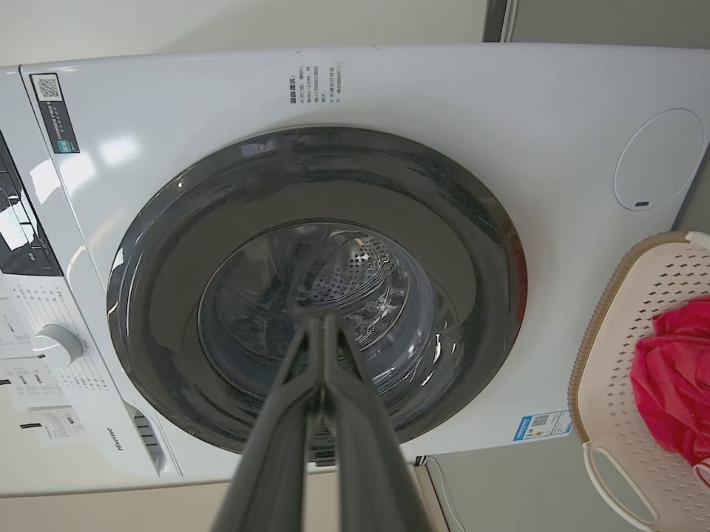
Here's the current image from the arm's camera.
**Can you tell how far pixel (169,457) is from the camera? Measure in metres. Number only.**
0.550

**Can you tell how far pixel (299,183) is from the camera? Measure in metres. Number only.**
0.320

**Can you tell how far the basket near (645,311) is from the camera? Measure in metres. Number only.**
0.423

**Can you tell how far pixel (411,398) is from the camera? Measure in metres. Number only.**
0.518

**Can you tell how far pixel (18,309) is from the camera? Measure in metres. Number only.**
0.393

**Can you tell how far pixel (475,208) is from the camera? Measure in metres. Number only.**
0.356

